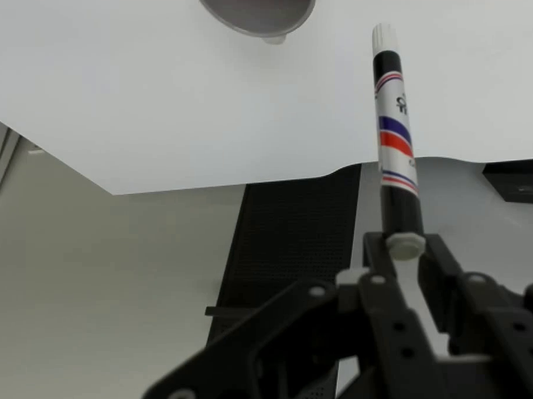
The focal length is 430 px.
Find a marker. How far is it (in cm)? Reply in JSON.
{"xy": [402, 231], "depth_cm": 16.0}
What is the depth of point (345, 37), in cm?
46.1
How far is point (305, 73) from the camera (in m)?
0.514
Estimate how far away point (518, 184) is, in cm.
81.4
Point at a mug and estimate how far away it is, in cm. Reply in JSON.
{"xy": [262, 18], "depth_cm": 30.7}
